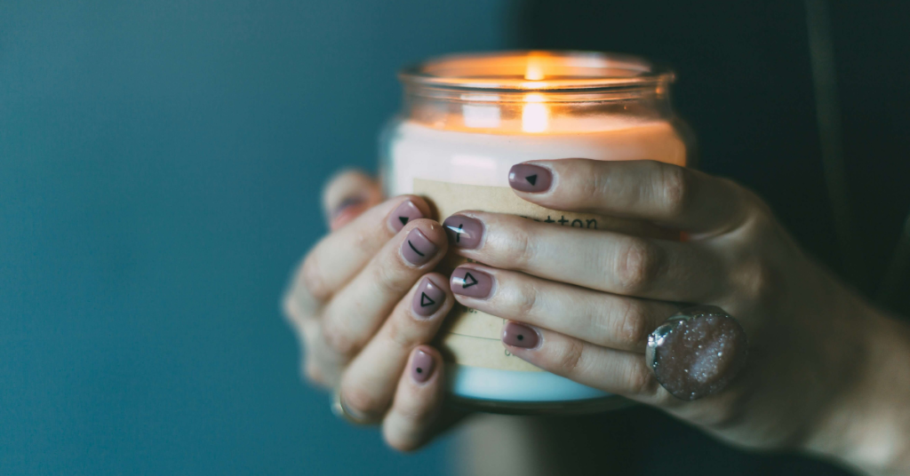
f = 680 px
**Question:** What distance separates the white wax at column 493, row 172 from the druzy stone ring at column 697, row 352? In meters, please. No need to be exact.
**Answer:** Approximately 0.08 meters.

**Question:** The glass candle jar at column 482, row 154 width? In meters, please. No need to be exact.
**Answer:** Something like 0.09 meters.

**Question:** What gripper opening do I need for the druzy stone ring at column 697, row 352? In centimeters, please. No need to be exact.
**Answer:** About 3 centimeters.

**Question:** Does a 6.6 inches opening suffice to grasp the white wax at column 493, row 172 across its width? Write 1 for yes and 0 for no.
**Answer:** 1

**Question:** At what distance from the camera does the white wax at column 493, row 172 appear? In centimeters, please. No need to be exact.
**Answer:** The camera is 20 centimeters from the white wax at column 493, row 172.

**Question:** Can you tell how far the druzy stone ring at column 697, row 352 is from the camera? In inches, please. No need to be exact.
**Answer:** About 8 inches.

